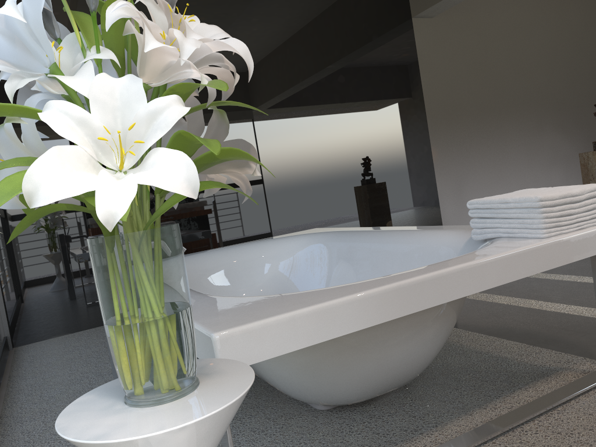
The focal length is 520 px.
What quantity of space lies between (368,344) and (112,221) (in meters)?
1.05

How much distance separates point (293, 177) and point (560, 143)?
3.63m

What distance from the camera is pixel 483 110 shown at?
5.68 metres

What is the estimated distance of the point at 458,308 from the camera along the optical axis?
1.67 m

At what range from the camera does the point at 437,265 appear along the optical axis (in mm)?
1379

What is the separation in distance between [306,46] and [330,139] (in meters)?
0.87

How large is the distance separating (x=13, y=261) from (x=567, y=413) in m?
3.50

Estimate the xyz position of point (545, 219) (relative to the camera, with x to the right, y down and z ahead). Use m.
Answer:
(0.73, 0.00, 1.53)

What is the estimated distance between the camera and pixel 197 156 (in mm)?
870

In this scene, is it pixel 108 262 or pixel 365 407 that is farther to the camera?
pixel 365 407

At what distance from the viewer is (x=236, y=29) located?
173 inches

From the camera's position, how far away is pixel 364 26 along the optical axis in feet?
16.4

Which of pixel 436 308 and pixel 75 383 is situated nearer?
pixel 436 308

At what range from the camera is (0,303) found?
3517 mm

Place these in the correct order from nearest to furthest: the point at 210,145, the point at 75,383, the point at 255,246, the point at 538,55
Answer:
the point at 210,145, the point at 75,383, the point at 255,246, the point at 538,55

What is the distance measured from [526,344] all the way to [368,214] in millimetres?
2932

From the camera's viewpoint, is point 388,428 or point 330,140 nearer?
point 388,428

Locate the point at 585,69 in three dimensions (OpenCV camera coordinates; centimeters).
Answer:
(360, -187, 647)

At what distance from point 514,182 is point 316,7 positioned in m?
2.96

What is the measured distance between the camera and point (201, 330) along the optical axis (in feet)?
3.65

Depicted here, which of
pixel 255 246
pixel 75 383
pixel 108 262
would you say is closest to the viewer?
pixel 108 262

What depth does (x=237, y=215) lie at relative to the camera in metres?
4.36

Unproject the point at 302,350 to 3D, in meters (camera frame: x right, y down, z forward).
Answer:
(0.01, 0.38, 1.49)
